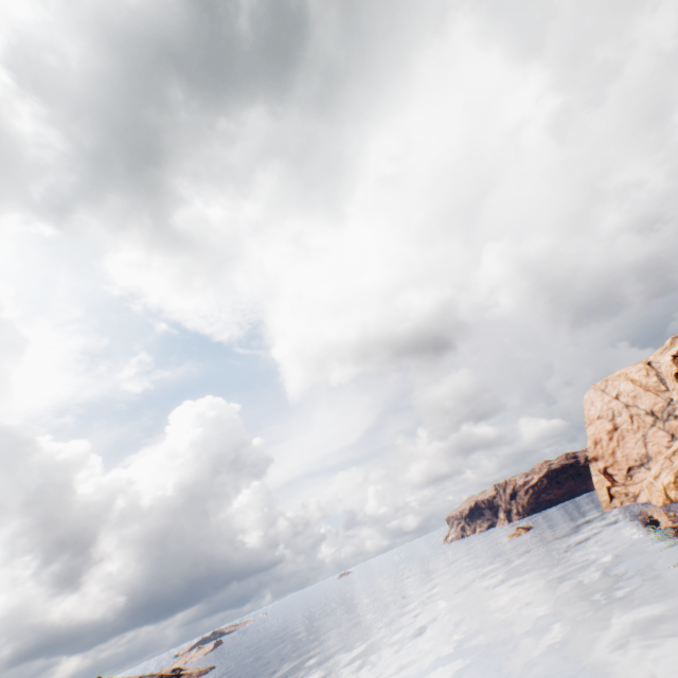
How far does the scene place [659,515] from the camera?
57.4m

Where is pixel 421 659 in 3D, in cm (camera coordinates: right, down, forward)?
(998, 3894, 4119)

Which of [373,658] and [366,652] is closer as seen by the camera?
[373,658]

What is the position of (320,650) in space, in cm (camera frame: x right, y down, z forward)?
(-369, 6218, 6756)

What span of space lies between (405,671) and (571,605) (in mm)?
20468

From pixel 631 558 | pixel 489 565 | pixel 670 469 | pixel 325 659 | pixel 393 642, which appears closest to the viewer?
pixel 631 558

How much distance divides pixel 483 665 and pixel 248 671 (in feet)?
241

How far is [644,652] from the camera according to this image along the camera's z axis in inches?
969

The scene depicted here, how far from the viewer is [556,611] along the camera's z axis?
37656 millimetres

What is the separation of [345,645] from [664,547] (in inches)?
2132

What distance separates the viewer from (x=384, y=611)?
78000 millimetres

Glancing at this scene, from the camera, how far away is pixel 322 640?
3004 inches

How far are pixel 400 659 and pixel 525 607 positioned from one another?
57.2 feet

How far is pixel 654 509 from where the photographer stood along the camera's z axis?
207ft

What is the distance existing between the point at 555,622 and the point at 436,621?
24252mm

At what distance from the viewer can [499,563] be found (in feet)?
247

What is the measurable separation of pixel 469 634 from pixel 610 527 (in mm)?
40873

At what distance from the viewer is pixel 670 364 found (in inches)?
2832

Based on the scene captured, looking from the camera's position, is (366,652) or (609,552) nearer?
(609,552)

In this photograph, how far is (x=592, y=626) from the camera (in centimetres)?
3125

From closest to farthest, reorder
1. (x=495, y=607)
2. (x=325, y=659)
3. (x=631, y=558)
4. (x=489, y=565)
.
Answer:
(x=631, y=558) → (x=495, y=607) → (x=325, y=659) → (x=489, y=565)

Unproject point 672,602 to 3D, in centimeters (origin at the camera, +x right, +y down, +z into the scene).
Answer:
(2898, 2290, 2948)

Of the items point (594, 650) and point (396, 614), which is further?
point (396, 614)
